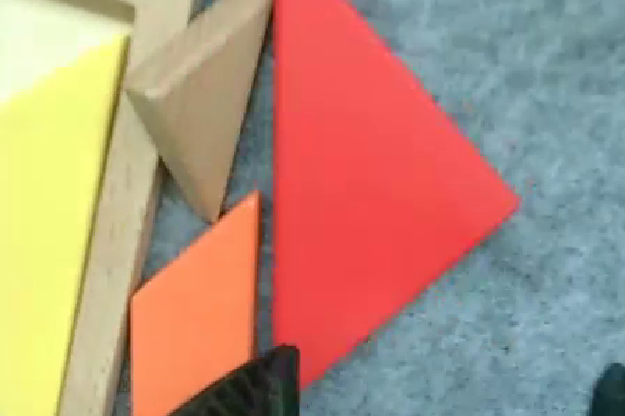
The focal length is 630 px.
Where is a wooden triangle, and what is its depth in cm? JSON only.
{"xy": [205, 84], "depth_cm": 11.1}
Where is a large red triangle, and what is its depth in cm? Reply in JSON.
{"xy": [359, 204], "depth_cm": 12.2}
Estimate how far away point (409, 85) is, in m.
0.116
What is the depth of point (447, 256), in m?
0.126
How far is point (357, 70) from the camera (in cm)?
11.4
